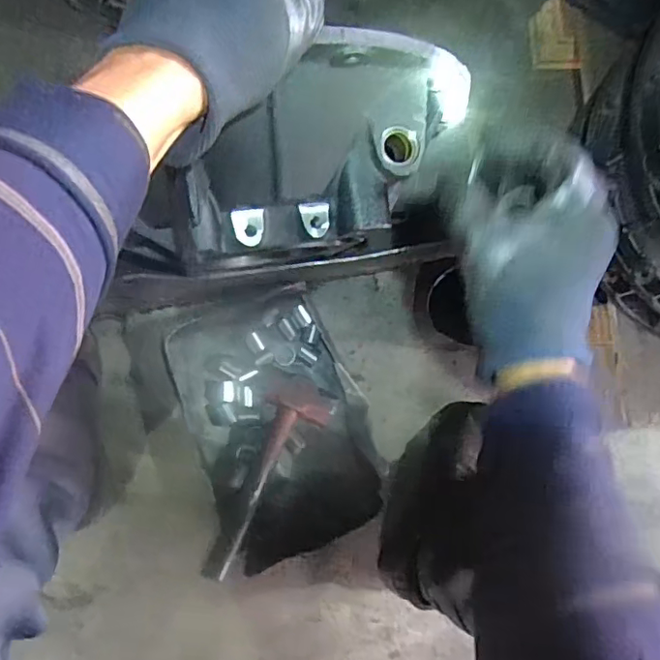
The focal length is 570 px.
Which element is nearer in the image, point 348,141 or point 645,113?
point 348,141

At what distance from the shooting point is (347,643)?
71.4 centimetres

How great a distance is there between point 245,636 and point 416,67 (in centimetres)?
65.5

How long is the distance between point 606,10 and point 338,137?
0.525m

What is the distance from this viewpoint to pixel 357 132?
406 mm

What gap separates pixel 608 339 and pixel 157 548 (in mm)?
620

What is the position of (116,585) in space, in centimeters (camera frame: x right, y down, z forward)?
(-25.9, 31.1, 68.8)

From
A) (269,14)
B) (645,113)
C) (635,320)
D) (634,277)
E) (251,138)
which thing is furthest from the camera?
(635,320)

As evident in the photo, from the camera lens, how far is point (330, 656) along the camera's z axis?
0.704 m

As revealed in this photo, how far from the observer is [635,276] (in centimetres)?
61.8

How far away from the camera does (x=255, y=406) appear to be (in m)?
0.701

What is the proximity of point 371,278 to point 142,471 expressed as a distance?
381 mm

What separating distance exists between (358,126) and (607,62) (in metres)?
0.497

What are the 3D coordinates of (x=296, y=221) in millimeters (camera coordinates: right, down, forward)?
(-25, -83, 429)

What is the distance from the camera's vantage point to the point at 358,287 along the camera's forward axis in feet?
2.453

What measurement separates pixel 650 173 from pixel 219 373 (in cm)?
51.8

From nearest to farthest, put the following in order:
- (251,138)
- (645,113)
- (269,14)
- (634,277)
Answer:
(269,14), (251,138), (645,113), (634,277)

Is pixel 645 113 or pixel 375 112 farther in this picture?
pixel 645 113

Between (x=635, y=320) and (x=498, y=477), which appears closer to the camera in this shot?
(x=498, y=477)

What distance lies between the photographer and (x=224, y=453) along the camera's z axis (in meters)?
0.699

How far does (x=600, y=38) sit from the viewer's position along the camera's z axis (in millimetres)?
720

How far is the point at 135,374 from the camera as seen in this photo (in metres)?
0.698

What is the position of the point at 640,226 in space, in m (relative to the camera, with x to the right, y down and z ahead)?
(0.330, -0.110, 0.601)
